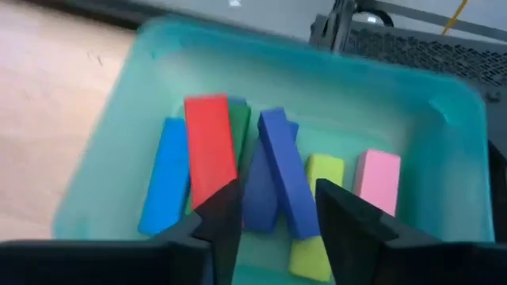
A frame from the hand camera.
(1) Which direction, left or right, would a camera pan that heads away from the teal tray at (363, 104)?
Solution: left
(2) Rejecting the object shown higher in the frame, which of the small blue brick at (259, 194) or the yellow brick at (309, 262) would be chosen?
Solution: the yellow brick
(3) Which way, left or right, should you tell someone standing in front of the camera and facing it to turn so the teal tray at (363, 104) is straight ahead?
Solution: left
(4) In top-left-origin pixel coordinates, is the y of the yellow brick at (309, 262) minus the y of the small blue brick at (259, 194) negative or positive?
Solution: positive
